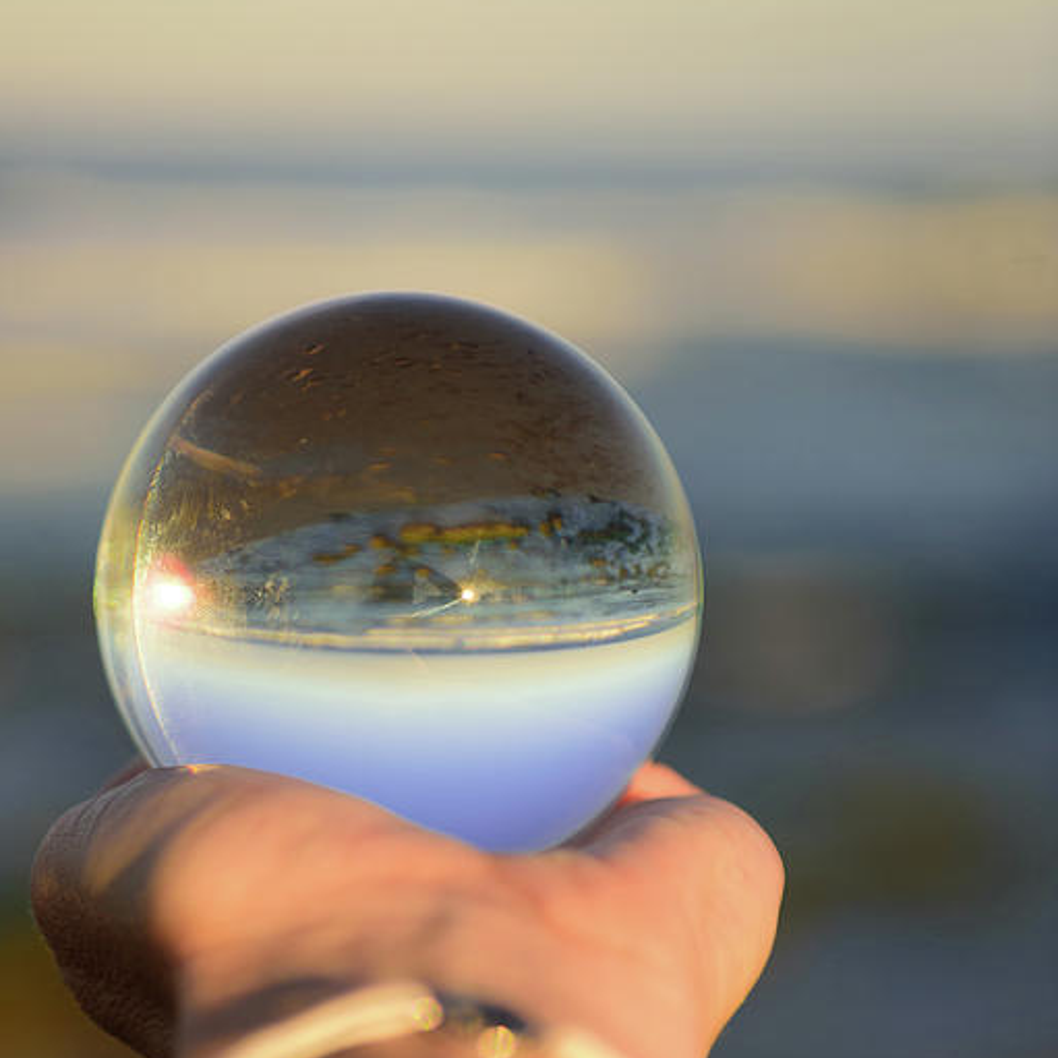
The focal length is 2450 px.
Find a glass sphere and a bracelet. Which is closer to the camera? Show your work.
Glass sphere: pixel (402, 568), depth ≈ 31.6 cm
Bracelet: pixel (402, 1021), depth ≈ 26.9 cm
Comparison: 26.9 < 31.6
Closer: bracelet
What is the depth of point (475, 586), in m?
0.32
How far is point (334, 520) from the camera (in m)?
0.32
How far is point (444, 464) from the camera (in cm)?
31.5
